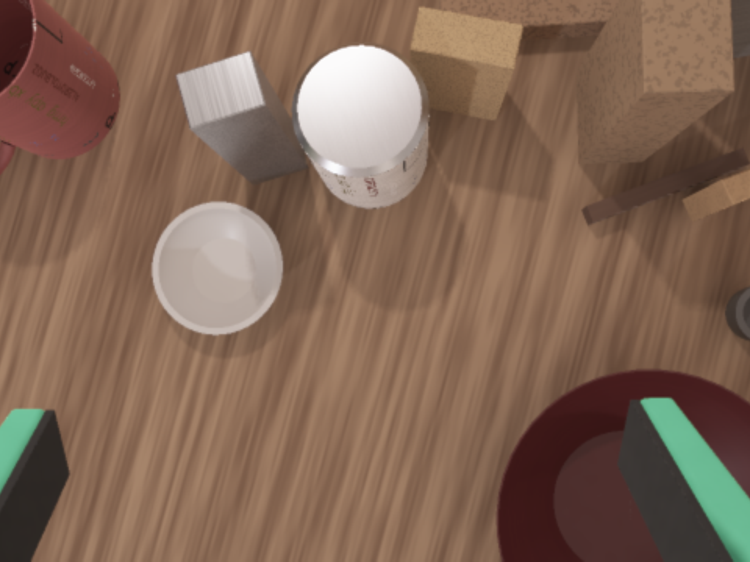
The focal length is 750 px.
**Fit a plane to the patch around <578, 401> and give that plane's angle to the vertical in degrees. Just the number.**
33

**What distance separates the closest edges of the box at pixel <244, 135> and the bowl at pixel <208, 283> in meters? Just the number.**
0.018

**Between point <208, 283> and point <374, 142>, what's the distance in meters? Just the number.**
0.171

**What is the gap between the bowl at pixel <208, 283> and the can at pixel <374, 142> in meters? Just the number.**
0.046

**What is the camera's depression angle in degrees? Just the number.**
85

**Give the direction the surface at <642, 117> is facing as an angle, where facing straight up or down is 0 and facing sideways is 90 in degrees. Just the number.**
90

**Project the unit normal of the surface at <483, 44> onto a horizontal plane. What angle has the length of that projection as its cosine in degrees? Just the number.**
90

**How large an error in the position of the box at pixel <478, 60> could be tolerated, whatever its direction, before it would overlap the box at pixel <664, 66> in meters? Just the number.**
0.048

